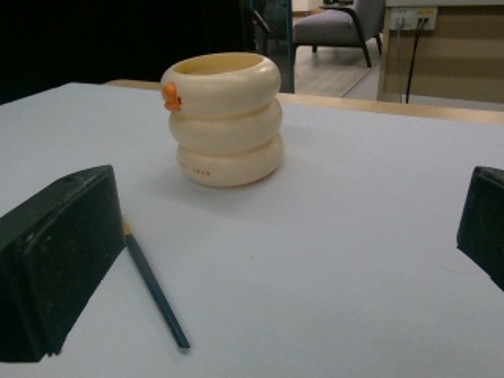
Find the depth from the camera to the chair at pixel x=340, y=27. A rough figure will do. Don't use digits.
two thousand nine hundred sixty-eight millimetres
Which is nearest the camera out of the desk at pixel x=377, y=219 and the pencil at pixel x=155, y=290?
the pencil
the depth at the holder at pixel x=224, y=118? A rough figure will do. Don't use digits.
two hundred seventy millimetres
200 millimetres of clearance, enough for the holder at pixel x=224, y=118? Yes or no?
yes
